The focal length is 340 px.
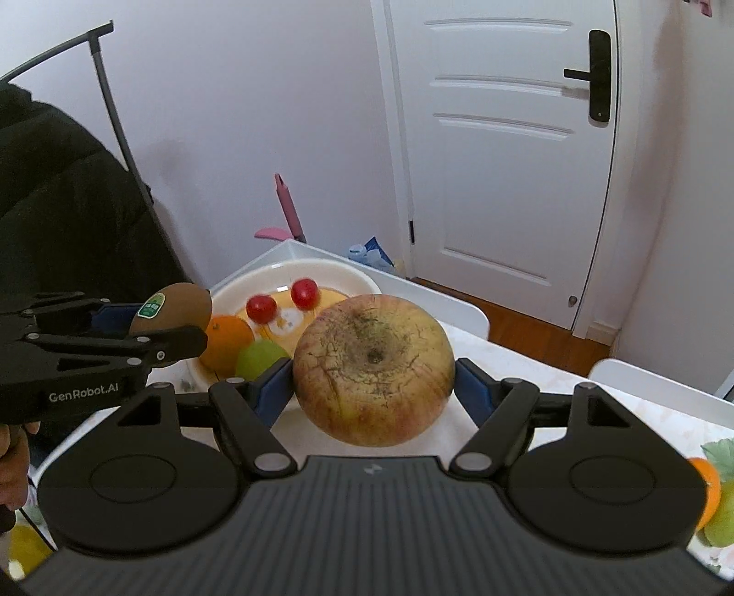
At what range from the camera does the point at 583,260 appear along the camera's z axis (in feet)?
3.348

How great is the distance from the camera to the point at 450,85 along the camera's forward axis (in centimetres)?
98.1

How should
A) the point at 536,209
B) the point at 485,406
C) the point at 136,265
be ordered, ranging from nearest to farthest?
the point at 485,406, the point at 136,265, the point at 536,209

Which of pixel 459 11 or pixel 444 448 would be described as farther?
pixel 459 11

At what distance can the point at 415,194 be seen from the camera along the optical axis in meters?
1.340

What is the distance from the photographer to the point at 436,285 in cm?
155.8

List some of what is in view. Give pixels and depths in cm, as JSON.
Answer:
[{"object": "green apple", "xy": [259, 358], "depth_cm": 25.1}]

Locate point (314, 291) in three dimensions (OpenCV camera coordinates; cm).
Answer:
(-6.0, 0.8, 36.0)

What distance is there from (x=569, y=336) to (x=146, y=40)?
1.651 metres

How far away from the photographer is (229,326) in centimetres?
29.3

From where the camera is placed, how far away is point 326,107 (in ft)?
3.184

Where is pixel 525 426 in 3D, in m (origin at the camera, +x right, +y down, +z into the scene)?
(0.037, 0.034, 0.072)

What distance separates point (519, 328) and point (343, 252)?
29.86 inches

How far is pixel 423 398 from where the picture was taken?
0.364 ft

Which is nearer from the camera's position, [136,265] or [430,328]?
[430,328]

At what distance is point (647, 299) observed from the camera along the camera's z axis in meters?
0.733

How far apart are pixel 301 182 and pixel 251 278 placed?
69.6 centimetres

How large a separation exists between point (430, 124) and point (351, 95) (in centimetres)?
30.0
